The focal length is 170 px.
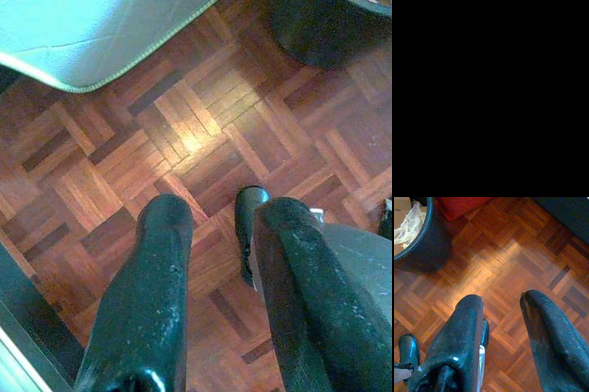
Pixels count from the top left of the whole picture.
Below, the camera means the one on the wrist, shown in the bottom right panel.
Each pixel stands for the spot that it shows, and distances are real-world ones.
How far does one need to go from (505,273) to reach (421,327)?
0.412 meters

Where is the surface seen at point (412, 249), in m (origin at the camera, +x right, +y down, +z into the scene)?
(-0.187, -0.105, 0.396)

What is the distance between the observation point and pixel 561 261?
0.662m

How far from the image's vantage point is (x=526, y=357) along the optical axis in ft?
2.133

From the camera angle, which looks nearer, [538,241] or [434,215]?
[434,215]

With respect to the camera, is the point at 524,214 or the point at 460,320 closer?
the point at 460,320

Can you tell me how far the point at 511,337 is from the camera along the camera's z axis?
2.155 ft

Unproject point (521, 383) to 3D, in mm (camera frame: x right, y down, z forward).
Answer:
(119, 362, 654)

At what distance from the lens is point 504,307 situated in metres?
0.662

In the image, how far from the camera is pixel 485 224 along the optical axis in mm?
674

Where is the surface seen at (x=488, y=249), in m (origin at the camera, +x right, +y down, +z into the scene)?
(-0.013, -0.184, 0.674)

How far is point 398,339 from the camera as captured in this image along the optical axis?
669 millimetres

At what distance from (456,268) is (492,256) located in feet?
0.512

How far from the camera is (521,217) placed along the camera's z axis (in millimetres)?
666

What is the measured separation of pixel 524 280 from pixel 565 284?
0.170m

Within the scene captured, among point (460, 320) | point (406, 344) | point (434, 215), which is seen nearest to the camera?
point (460, 320)

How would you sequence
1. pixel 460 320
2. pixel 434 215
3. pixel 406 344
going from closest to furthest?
pixel 460 320
pixel 434 215
pixel 406 344

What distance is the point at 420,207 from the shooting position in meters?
0.517

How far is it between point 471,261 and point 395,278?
1.056 feet

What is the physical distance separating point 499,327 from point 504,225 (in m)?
0.423

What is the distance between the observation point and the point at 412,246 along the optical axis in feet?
1.284

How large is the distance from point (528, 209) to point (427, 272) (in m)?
0.479
